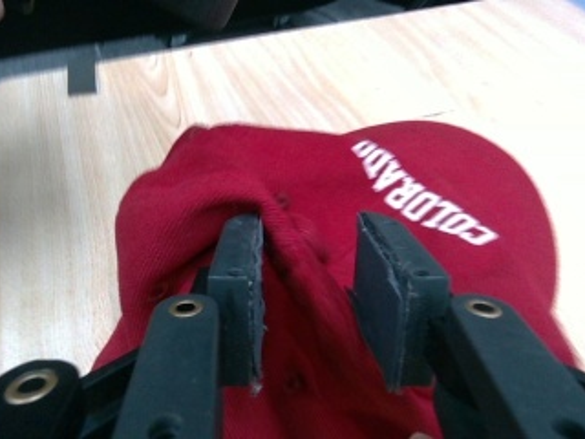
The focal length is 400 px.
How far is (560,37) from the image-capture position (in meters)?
0.411

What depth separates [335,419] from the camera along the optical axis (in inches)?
4.06

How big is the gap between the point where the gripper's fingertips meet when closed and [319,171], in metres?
0.094

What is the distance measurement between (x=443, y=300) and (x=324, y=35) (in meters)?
0.354

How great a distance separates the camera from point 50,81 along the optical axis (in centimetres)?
29.9

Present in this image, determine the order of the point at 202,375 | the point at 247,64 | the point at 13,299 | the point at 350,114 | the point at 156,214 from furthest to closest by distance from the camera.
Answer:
1. the point at 247,64
2. the point at 350,114
3. the point at 13,299
4. the point at 156,214
5. the point at 202,375

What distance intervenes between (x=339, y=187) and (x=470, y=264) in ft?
0.226

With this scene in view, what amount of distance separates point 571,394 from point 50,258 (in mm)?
228

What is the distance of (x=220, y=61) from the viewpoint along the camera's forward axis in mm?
334

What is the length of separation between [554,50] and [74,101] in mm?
437

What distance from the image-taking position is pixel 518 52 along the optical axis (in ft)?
1.264

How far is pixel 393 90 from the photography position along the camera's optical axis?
330 mm

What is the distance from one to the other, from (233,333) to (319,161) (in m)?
0.141

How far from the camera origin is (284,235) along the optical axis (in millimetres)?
102

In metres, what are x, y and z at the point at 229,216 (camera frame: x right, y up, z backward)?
(-0.018, 0.001, -0.110)

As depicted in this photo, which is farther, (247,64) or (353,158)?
(247,64)

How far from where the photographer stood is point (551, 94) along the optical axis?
0.347 m

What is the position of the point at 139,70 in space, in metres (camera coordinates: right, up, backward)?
(-0.124, 0.122, -0.318)

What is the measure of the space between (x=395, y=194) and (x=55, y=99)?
0.256m

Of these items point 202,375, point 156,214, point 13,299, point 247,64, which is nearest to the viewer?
point 202,375

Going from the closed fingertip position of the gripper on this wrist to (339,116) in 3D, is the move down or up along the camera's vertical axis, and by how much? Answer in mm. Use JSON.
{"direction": "up", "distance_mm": 85}

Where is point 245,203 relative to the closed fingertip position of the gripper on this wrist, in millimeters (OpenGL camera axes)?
(-17, 11, 4)

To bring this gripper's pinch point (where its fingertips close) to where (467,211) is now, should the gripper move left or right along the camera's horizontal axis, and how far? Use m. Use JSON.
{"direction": "right", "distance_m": 0.081}

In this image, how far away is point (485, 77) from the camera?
35.4cm

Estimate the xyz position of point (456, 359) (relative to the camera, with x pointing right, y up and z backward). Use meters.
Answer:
(0.026, -0.022, -0.064)

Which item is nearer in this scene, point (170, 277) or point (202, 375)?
point (202, 375)

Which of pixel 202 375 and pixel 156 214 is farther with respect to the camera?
pixel 156 214
